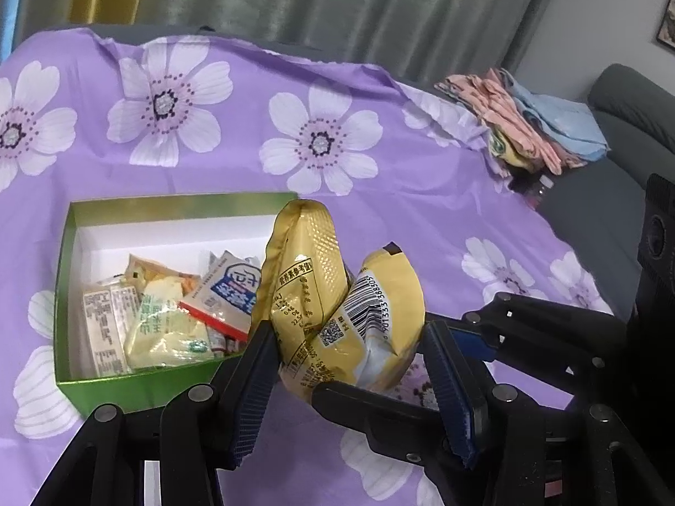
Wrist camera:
(1) If the green box at 110,229 were pushed directly away from the centre of the photo, which way would it move in the image, left or right? Return JSON.
Solution: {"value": "left"}
(2) If the robot shifts sideways to the camera's right, does it go toward or away from the purple flowered cloth at 82,115? Return JSON.
Solution: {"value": "away from"}
(3) Sweeping sideways from the photo's centre, which direction gets you to the green box at 110,229 before you hit the edge, right or left? Return JSON.
Solution: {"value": "left"}
